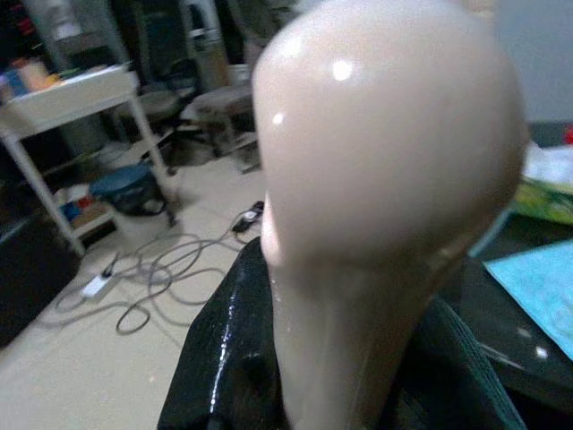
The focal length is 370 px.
Estimate the true distance between the cream broom handle at (376, 179) and pixel (404, 110).
1) 1.0 centimetres
2) 2.2 centimetres
Answer:
1
Depth estimate for the cream broom handle at (376, 179), please.
1) 8.7 centimetres
2) 5.4 centimetres
Answer:
2
How far is pixel (369, 271) away from pixel (511, 364)?
1) 72.4 centimetres
2) 48.1 centimetres
Answer:
2
What distance separates pixel (401, 110) from the camera?
1) 8.0 centimetres
2) 19.8 centimetres
3) 5.1 centimetres
4) 12.6 centimetres
Answer:
3
Give the depth of pixel (342, 273) relative to the camera.
1) 3.4 centimetres
2) 1.9 centimetres
3) 10.7 centimetres
4) 6.0 centimetres
Answer:
4
